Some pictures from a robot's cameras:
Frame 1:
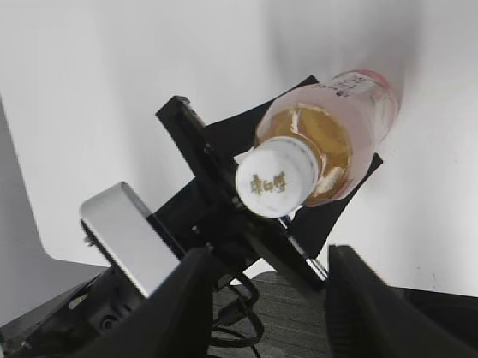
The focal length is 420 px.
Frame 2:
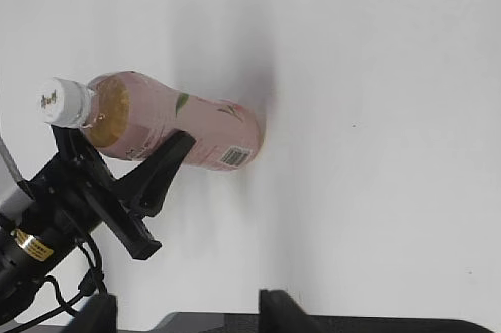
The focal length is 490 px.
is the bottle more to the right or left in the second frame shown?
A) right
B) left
B)
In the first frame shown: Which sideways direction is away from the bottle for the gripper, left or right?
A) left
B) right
A)
